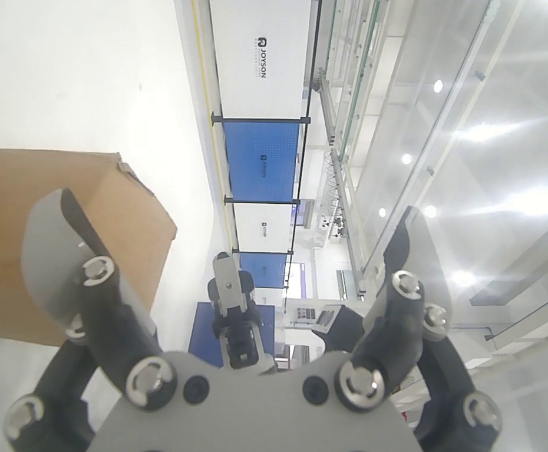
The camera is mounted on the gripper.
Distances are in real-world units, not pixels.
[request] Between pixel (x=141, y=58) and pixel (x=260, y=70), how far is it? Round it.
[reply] 3.0 m
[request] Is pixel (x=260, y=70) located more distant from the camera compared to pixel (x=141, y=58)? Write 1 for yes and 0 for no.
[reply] 1
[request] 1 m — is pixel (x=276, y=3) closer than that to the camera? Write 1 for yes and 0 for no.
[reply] 0
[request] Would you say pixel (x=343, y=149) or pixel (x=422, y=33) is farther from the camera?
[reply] pixel (x=343, y=149)
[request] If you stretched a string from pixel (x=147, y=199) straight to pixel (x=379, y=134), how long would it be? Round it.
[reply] 6.5 m
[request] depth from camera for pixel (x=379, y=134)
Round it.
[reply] 6.0 m
